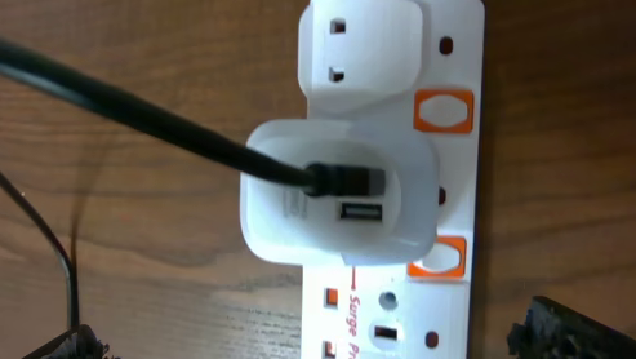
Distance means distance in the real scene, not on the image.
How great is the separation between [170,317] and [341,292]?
11.1cm

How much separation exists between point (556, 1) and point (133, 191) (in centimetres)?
21.7

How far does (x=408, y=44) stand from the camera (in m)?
0.154

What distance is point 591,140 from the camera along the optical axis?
0.163 meters

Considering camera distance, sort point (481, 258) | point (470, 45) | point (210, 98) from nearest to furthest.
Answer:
point (470, 45) → point (481, 258) → point (210, 98)

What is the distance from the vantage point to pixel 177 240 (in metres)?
0.220

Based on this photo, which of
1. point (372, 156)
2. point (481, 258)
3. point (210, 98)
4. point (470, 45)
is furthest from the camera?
point (210, 98)

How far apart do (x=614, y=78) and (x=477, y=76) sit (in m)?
0.052

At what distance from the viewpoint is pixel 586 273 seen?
0.539ft

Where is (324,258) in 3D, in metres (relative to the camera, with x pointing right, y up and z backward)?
(0.002, -0.026, -0.139)

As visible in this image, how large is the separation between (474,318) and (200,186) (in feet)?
0.470

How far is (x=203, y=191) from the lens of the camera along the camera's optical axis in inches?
8.46

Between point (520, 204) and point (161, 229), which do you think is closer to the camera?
point (520, 204)

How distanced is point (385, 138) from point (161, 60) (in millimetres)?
147

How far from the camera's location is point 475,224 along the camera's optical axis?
0.176 metres

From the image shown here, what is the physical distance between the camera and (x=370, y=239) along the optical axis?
13.0 centimetres

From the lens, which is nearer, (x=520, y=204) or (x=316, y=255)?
(x=316, y=255)

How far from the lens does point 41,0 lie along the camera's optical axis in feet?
0.806

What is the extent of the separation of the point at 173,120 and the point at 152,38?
183mm

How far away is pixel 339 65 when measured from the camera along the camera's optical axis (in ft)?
0.527

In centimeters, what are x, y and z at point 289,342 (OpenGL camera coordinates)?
(-1.4, -8.0, -20.2)

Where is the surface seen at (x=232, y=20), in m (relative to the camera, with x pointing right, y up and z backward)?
(-0.042, 0.079, -0.208)

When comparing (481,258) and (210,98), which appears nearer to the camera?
(481,258)
